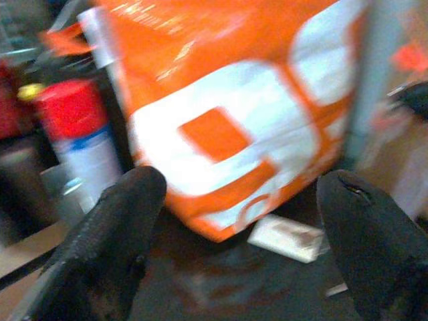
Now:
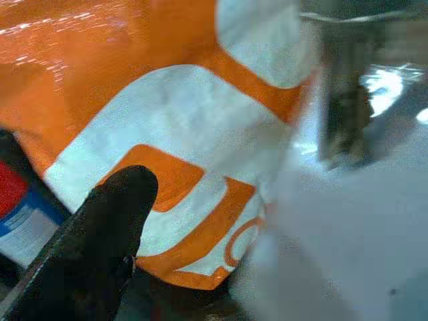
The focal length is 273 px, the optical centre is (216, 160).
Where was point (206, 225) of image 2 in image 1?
[236, 185]
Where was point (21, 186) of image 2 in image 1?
[104, 118]
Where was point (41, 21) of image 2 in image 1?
[194, 10]
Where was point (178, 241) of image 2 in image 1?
[212, 191]
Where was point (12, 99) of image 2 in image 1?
[153, 51]
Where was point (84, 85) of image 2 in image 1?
[202, 56]
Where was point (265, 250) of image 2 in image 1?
[266, 226]
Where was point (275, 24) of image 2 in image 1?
[329, 55]
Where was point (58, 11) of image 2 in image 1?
[206, 7]
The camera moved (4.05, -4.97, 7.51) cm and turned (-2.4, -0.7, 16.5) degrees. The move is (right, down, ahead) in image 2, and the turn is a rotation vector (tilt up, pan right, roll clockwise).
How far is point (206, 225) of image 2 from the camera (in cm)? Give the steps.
Match in image 1: (236, 185)
Lens distortion: small
Corrected for the turn = (236, 185) rotated by (2.4, 0.7, -16.5) degrees = (244, 167)
Shift in y = 167 - 225 = -58 px
Pixels from centre = 167 - 160 = 7 px
Depth = (focal length * move down - pixels from centre * move ahead) / shift = (273 * (-4.97) - 7 * 7.51) / (-58) = (-1356.81 - 52.57) / (-58) = -1409.38 / (-58) = 24.3 cm
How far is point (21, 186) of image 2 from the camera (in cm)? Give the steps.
Match in image 1: (104, 118)
Lens distortion: small
Corrected for the turn = (104, 118) rotated by (2.4, 0.7, -16.5) degrees = (98, 140)
Shift in x = 98 - 21 = 77 px
Pixels from centre = 98 - 216 = -118 px
Depth = (focal length * move right - pixels from centre * move ahead) / shift = (273 * 4.05 - (-118) * 7.51) / 77 = (1105.65 - (-886.18)) / 77 = 1991.83 / 77 = 25.9 cm
